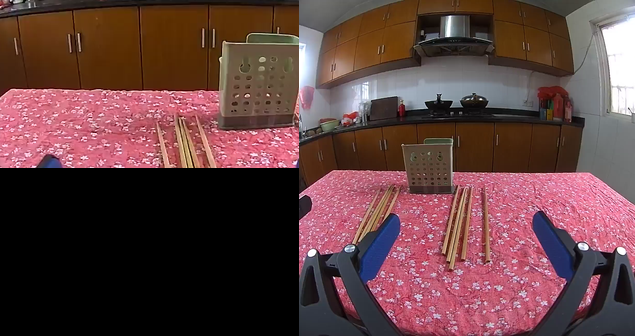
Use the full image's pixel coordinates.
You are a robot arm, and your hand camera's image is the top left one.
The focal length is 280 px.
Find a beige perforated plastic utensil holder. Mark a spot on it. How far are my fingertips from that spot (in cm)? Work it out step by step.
Where the fingertips would meet: pixel (181, 152), depth: about 13.1 cm
Beige perforated plastic utensil holder: pixel (259, 83), depth: about 39.4 cm
Ahead = object depth - fingertip depth = 39.4 - 13.1 = 26.3 cm
Right of the fingertips: about 11.2 cm
Down from the fingertips: about -2.9 cm
Straight-line distance = sqrt(ahead^2 + right^2 + down^2) = sqrt(26.3^2 + 11.2^2 + (-2.9)^2) = 28.7 cm
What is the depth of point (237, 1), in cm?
141.0
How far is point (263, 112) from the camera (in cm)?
41.3
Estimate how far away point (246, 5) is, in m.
1.419
